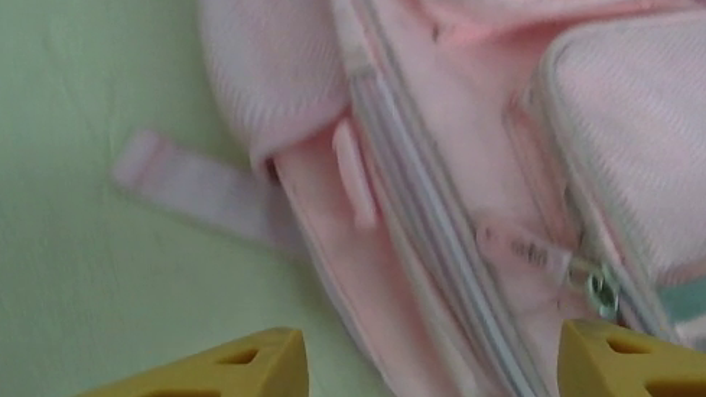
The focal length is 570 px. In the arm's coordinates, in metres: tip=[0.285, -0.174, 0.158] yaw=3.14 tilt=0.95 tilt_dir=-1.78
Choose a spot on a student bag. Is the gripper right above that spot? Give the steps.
Student bag: pixel (647, 132)
Where the gripper would land: (324, 389)
Error right in the picture ≈ 0.081 m
Error up in the picture ≈ 0.070 m
Picture right, in the arm's axes = (cos(yaw), sin(yaw)) = (cos(3.14), sin(3.14)) = (-1.000, 0.002)
Picture up, in the arm's axes = (-sin(yaw), cos(yaw)) = (-0.002, -1.000)
Move = error right × picture right + error up × picture up = 0.081 × (-1.000, 0.002) + 0.070 × (-0.002, -1.000) = (-0.081, -0.070) m
Goal = tip + move = (0.285, -0.174) + (-0.081, -0.070) = (0.204, -0.244) m
Distance to move = √((-0.081)² + (-0.070)²) = 0.107 m
Lined up (within 0.02 m)? 0.107 ≥ 0.02, so no
